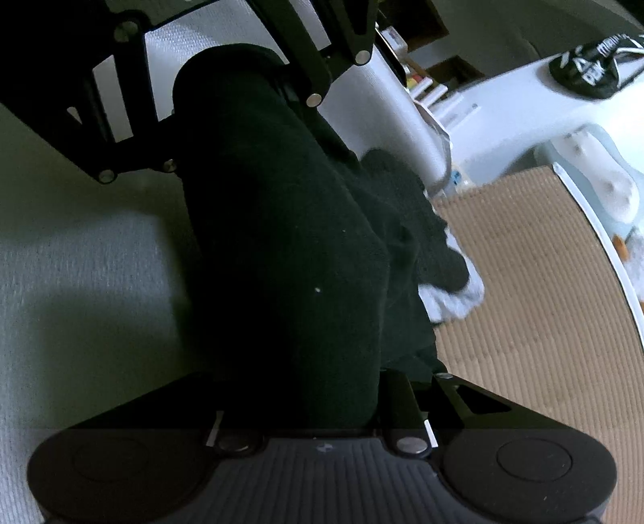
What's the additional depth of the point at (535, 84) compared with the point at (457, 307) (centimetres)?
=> Roughly 10.8 centimeters
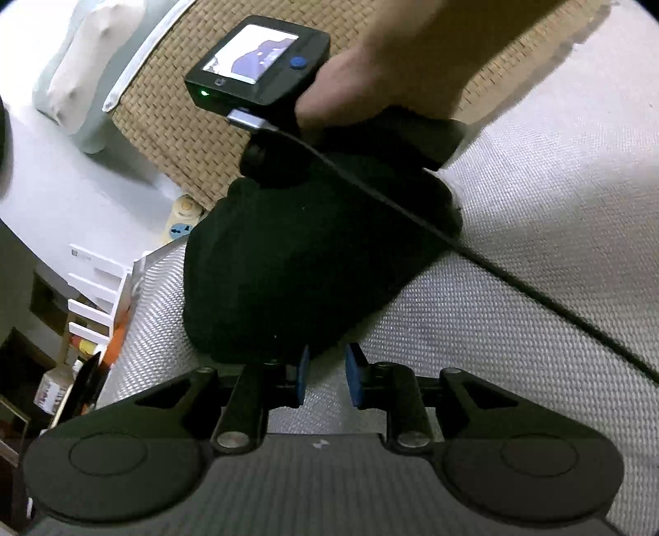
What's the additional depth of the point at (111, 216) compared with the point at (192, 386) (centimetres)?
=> Roughly 32.0 centimeters
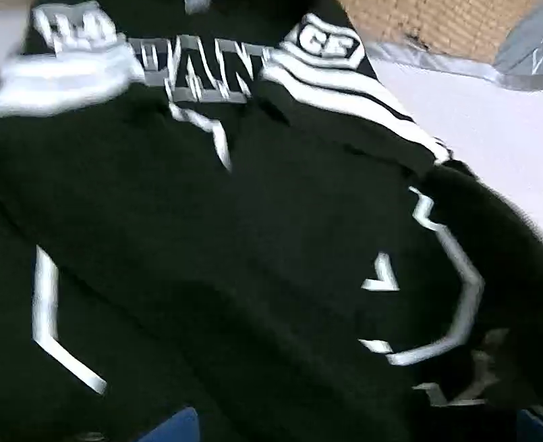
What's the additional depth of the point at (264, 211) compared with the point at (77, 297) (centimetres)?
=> Roughly 7.0 centimeters
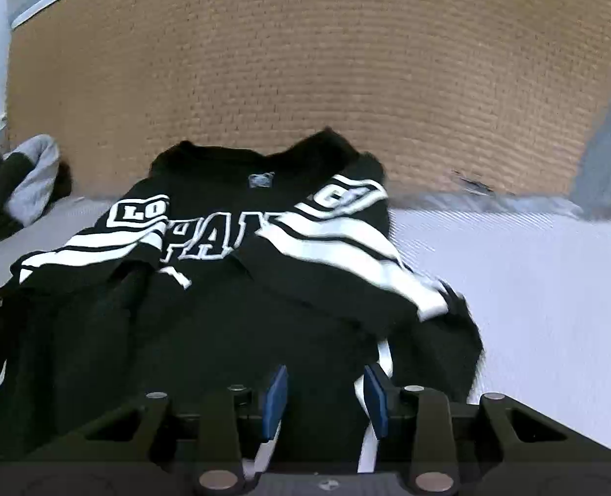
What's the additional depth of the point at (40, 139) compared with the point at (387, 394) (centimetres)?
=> Roughly 36.8 centimeters
